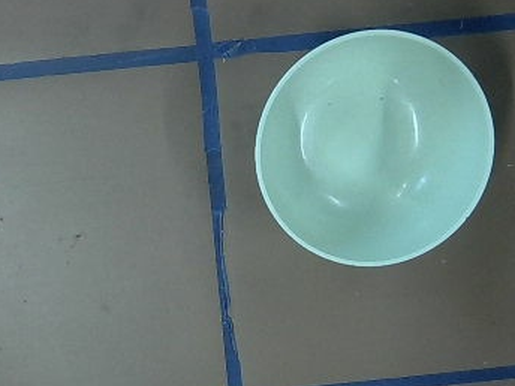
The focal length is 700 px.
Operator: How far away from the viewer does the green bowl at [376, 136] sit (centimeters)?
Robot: I'd say 44.6 centimeters.
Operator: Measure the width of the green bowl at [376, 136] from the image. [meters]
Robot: Something like 0.135 meters.
